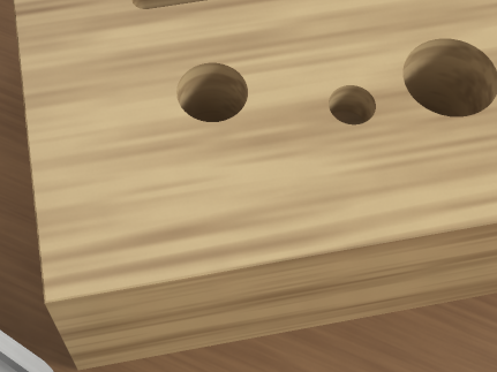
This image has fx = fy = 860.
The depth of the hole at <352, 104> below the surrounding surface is 0.6 in.
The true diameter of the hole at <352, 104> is 0.6 in.
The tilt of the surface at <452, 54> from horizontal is 90 deg.
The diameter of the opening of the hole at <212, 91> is 0.9 in.
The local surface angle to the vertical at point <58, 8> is 90 deg.
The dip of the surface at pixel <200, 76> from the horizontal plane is 90 deg.
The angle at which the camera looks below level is 62 deg.
